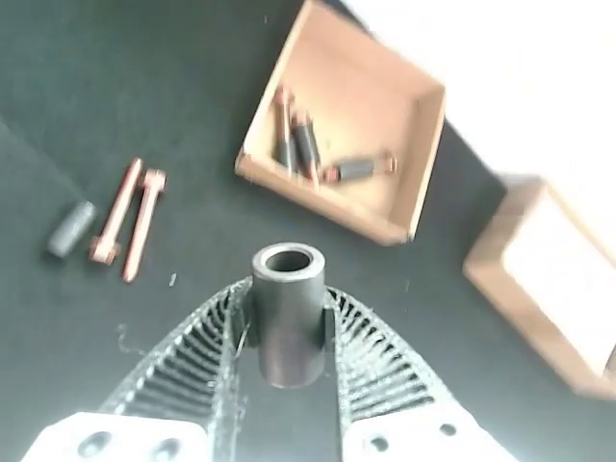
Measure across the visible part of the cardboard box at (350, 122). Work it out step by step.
Actual size ≈ 15.7 cm
Edges: (267, 83), (432, 162)
Size in pixels = √((432 - 267)² + (162 - 83)²) = 183 px
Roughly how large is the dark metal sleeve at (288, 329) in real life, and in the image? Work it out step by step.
Actual size ≈ 4.2 cm
Edges: (288, 243), (288, 387)
Size in pixels = 387 - 243 = 144 px
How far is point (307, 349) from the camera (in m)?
0.122
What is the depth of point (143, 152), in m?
0.334
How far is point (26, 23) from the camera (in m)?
0.319
